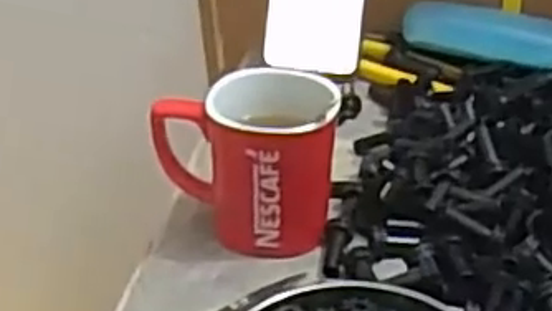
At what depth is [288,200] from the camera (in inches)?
22.91

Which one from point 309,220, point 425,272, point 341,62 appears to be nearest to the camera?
point 425,272

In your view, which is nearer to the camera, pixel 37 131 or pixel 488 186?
pixel 488 186

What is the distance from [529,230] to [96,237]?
66.1cm

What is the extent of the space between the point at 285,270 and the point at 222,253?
0.046 metres

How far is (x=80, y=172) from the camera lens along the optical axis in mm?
1121

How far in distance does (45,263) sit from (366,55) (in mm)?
505

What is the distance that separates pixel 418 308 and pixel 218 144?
0.495ft

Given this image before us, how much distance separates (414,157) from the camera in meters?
0.640

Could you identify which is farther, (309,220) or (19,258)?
(19,258)

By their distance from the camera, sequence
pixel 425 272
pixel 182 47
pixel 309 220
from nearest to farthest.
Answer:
pixel 425 272, pixel 309 220, pixel 182 47

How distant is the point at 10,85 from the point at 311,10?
425 mm

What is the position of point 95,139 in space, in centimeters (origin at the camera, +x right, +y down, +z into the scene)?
(-19.8, -1.8, 111.6)

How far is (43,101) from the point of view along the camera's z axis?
109.7 cm

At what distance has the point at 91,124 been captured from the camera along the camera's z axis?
3.647 ft

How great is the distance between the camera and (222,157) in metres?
0.581

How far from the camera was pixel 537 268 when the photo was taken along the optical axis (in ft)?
1.830

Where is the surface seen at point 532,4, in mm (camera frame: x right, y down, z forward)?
(224, -132, 847)

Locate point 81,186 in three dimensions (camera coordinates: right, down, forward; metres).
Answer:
(-0.213, 0.034, 1.124)

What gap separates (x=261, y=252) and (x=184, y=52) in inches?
21.23

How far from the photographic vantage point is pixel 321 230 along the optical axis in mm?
610

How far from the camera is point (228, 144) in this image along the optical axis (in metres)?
0.578

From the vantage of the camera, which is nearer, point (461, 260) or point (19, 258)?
point (461, 260)
